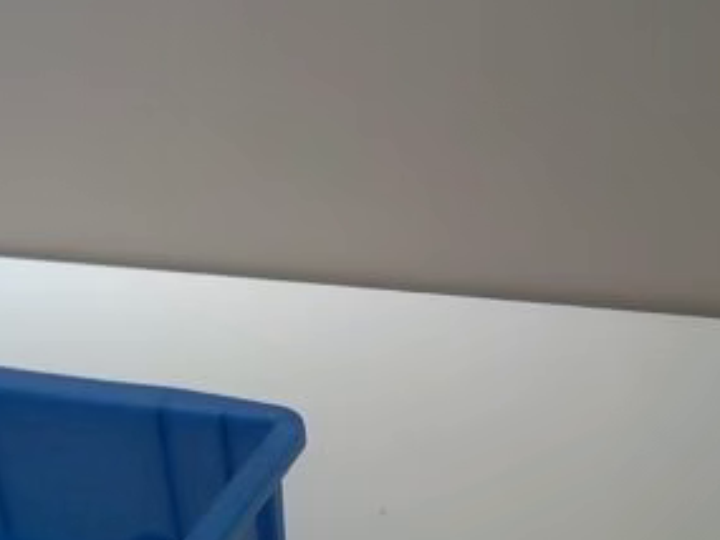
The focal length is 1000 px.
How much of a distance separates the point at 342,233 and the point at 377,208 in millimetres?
28

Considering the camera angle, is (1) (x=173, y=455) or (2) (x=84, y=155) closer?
(1) (x=173, y=455)

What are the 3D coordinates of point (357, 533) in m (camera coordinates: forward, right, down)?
(0.391, -0.001, 0.105)

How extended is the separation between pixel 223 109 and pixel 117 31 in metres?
0.07

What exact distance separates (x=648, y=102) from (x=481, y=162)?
98mm

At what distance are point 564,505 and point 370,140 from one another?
260 millimetres

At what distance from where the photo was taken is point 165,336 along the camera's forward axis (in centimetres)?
56.1

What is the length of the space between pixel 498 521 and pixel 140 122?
1.134ft

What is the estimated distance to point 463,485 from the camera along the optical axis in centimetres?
41.9

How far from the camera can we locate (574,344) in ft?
1.75

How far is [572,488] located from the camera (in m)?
0.41

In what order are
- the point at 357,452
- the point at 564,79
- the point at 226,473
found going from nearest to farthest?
the point at 226,473 < the point at 357,452 < the point at 564,79

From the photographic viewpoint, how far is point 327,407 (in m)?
0.48

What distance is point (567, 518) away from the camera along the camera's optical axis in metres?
0.39

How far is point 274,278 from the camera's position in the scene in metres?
0.63

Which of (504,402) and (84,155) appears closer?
(504,402)

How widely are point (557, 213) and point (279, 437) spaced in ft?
0.96

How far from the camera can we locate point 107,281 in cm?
63.4

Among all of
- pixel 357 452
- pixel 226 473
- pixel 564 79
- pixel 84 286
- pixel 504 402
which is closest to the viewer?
pixel 226 473

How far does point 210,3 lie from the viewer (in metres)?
0.57

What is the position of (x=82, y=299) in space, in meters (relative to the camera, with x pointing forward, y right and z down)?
(0.611, -0.165, 0.019)

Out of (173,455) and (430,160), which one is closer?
(173,455)

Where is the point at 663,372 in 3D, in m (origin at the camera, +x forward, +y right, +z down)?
(0.500, 0.156, 0.053)
